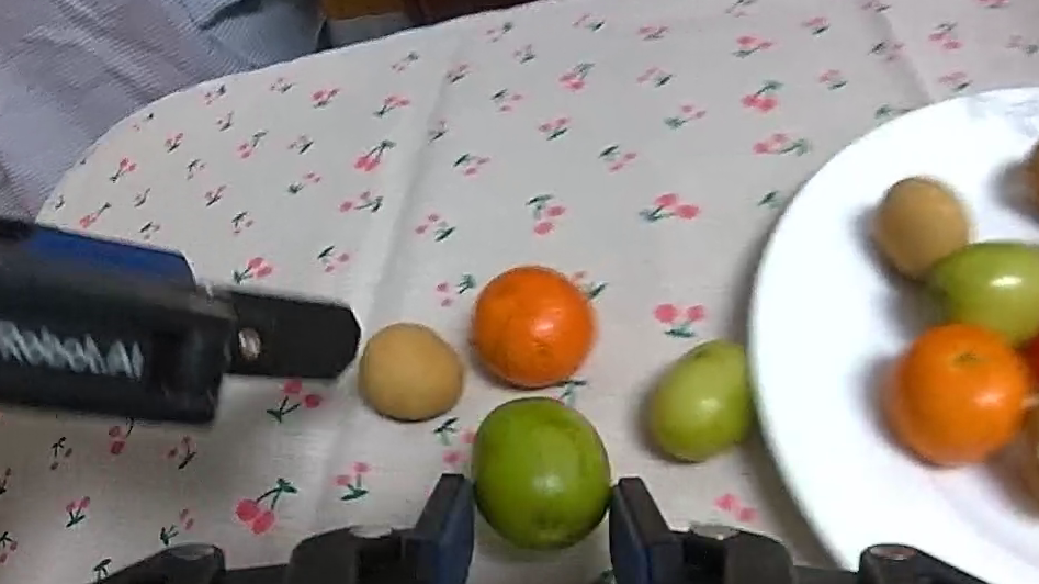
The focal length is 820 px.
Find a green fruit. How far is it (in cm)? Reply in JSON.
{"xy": [538, 464], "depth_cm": 14.1}
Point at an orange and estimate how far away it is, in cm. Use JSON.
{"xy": [959, 390], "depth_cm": 15.9}
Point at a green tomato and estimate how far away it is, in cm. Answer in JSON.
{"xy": [1001, 285], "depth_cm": 17.4}
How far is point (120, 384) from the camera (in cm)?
11.4
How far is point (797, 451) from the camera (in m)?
0.176
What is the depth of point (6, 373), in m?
0.099
